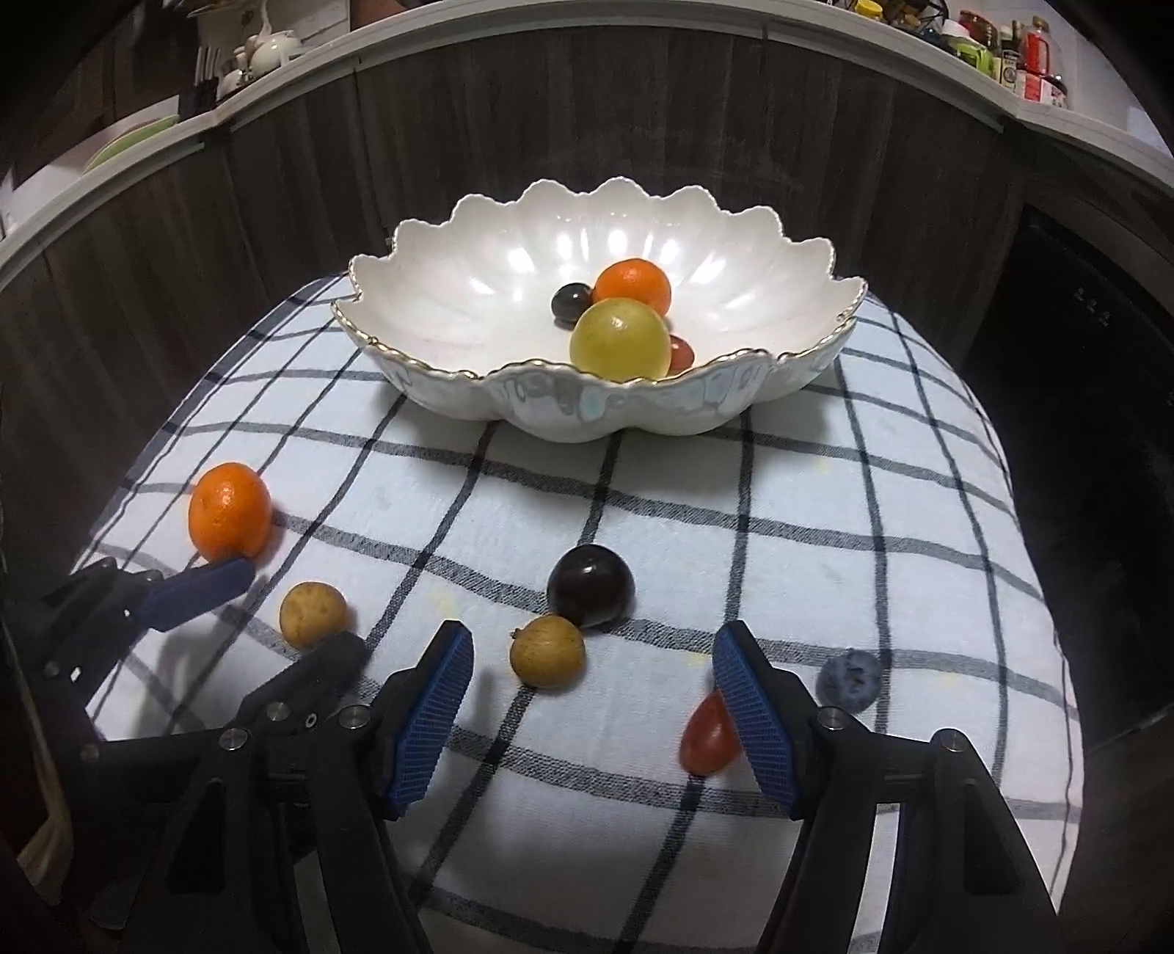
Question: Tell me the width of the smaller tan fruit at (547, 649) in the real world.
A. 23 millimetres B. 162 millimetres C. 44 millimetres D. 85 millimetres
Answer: A

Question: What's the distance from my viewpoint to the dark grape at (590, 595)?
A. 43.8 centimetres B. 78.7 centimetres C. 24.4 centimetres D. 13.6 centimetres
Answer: D

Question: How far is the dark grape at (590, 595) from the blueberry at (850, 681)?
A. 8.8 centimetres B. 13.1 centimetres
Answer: A

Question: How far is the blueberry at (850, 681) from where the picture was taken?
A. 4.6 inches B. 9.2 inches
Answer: A

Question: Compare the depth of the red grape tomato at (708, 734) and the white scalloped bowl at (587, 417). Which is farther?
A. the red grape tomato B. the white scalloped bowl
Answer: B

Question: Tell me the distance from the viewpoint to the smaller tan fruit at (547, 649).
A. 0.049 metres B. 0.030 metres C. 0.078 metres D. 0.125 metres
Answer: D

